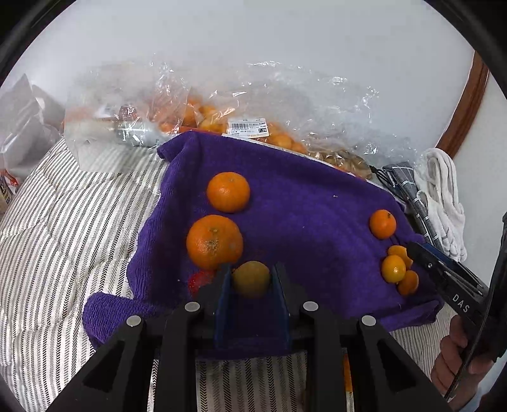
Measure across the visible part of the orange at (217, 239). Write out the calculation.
True size ≈ 3.9 cm
Edge pixels: (187, 251), (240, 232)
Apparent size = √((240 − 187)² + (251 − 232)²) = 56 px
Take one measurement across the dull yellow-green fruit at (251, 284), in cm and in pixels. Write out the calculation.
True size ≈ 2.4 cm
Edge pixels: (251, 260), (251, 298)
Apparent size = 298 − 260 = 38 px
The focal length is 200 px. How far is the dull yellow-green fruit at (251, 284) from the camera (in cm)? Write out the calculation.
Depth = focal length × true size / apparent size = 200 × 2.4 / 38 = 12.6 cm
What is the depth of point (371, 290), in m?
0.171
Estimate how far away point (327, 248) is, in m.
0.191
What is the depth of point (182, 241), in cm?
13.6
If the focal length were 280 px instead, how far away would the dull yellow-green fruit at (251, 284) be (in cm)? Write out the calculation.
Depth = focal length × true size / apparent size = 280 × 2.4 / 38 = 17.7 cm
